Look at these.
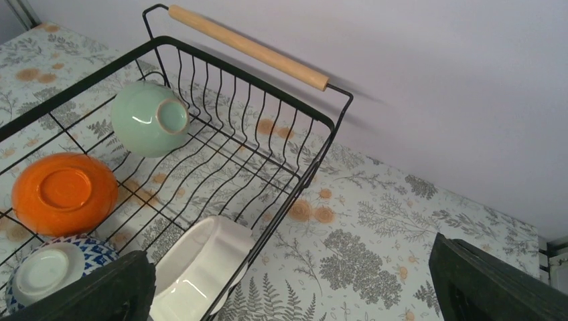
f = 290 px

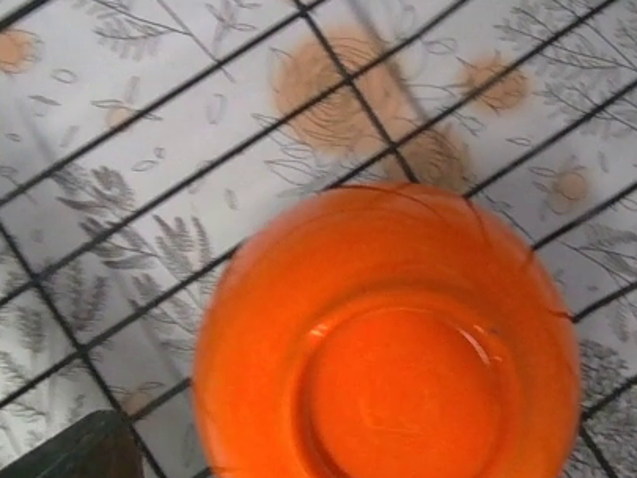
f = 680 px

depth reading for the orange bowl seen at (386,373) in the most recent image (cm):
15.7
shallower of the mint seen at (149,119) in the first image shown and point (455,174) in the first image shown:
mint seen at (149,119) in the first image shown
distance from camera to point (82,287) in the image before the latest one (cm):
6.6
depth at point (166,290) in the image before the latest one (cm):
26.3
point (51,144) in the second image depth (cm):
24.4
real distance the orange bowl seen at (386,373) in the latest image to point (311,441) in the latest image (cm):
2.3
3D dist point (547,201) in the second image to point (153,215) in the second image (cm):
13.8
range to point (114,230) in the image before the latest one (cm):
41.8
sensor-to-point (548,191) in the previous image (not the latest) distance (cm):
41.5
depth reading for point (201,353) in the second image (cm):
17.9
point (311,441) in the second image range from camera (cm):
15.8
